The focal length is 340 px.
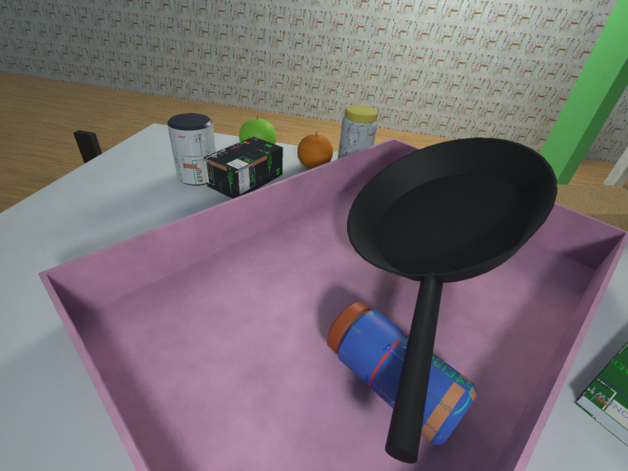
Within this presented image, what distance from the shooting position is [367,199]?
50.3 cm

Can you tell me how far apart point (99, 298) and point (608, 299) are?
65.6 centimetres

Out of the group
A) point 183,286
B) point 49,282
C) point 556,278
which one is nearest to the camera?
point 49,282

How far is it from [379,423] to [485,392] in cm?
11.9

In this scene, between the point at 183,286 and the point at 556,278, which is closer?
the point at 183,286

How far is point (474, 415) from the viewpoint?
32.9 cm

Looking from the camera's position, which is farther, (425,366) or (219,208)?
(219,208)

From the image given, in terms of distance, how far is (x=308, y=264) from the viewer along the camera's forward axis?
1.571ft

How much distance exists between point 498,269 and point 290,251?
1.004 ft

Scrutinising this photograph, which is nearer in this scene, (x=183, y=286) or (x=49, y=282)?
(x=49, y=282)

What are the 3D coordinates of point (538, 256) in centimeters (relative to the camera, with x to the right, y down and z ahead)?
(34.9, 3.2, 53.4)

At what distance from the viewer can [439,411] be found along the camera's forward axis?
0.903 ft

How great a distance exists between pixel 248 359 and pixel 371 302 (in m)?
0.166

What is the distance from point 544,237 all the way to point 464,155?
208 millimetres

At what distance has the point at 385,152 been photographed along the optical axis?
681mm

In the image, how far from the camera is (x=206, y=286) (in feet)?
1.419

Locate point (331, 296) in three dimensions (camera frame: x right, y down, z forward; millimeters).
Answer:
(22, 77, 436)

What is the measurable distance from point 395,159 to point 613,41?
128.7 cm

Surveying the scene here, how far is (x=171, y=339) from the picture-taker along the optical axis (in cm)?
37.0

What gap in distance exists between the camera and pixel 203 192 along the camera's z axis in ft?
2.008

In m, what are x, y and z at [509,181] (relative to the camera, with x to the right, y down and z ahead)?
(0.249, -0.069, 0.437)

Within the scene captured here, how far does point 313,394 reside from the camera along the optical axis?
333 mm

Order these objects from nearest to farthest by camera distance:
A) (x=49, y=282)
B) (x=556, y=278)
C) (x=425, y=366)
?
(x=425, y=366) < (x=49, y=282) < (x=556, y=278)
